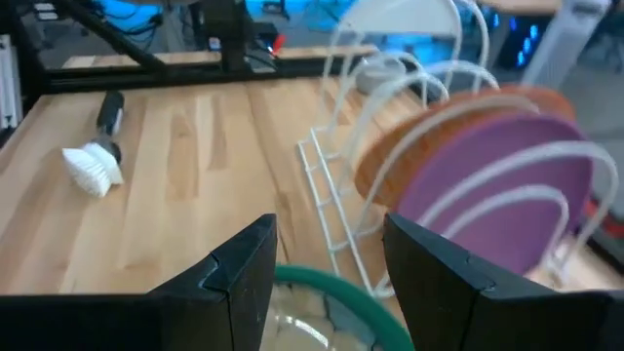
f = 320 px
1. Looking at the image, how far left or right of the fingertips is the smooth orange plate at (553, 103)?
About 0.191 metres right.
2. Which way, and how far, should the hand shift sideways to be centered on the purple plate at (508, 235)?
Estimate: 0.170 metres right.
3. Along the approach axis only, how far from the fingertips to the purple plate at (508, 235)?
It's 0.155 metres.
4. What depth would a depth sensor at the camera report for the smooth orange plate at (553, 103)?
Close to 0.262 metres.
